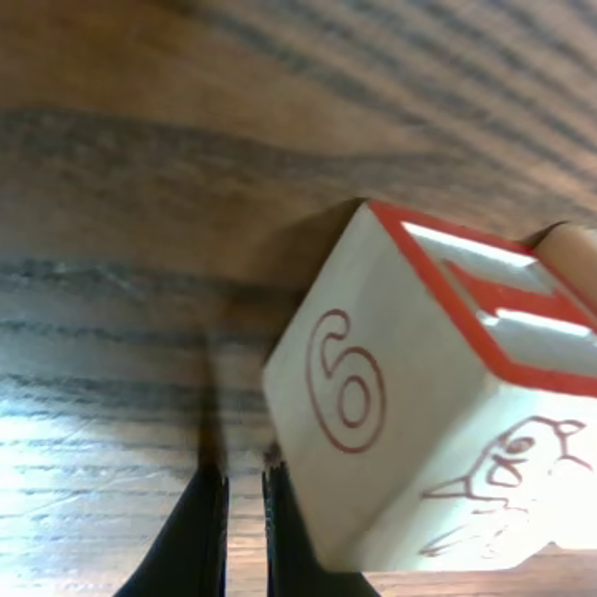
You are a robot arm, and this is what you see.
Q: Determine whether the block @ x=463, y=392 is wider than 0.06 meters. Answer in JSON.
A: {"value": false}
